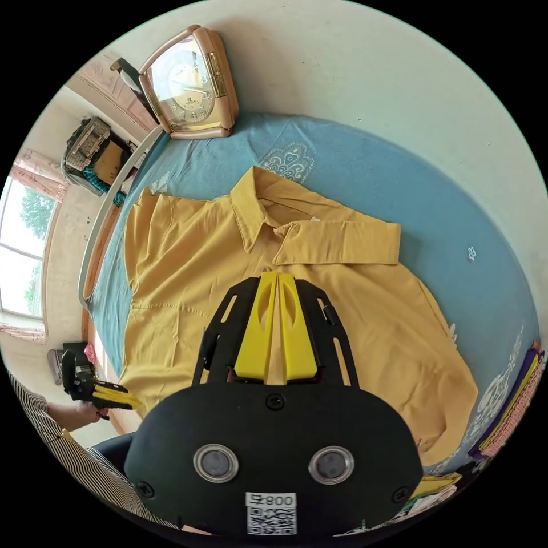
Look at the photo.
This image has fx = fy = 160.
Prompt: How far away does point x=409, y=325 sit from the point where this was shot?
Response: Depth: 15.3cm.

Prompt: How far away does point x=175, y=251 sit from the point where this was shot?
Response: Depth: 26.2cm.

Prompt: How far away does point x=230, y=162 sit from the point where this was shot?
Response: Depth: 29.0cm.

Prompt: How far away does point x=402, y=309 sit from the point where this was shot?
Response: Depth: 15.7cm.

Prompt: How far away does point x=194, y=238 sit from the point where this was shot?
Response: Depth: 25.8cm.

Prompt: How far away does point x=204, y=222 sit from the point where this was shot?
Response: Depth: 26.0cm.

